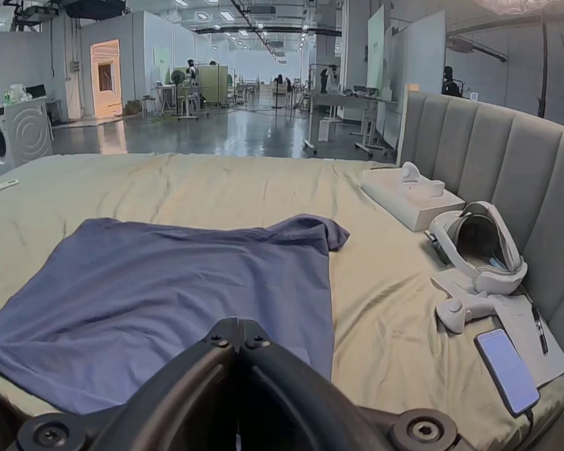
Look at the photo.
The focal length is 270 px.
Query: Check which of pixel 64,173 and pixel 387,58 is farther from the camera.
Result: pixel 387,58
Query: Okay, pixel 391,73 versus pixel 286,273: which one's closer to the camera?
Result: pixel 286,273
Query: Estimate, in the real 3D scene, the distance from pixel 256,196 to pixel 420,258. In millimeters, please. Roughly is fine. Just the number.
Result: 463
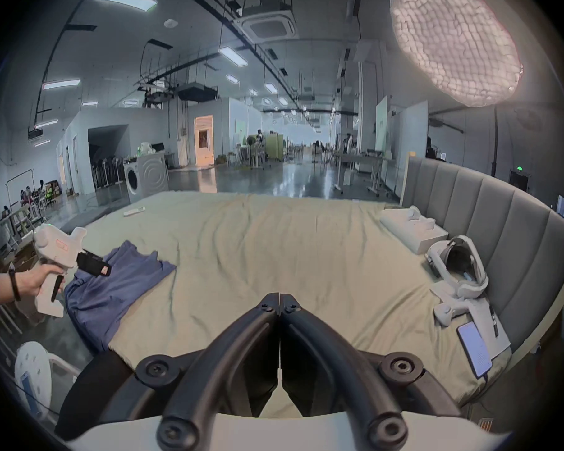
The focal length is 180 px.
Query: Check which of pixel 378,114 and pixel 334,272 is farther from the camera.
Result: pixel 378,114
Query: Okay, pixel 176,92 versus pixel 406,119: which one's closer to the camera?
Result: pixel 406,119
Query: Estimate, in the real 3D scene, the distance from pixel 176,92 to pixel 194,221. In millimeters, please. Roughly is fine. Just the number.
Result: 7242
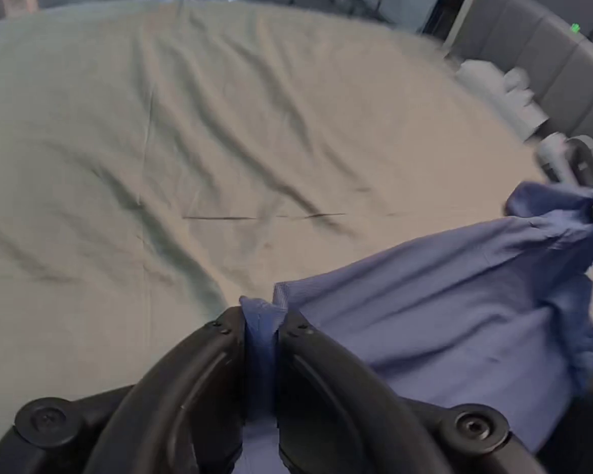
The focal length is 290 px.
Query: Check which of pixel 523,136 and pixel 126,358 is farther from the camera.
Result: pixel 523,136
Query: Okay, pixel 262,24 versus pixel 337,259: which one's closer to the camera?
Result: pixel 337,259
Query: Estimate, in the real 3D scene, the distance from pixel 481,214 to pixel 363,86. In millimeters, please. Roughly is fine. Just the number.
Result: 306
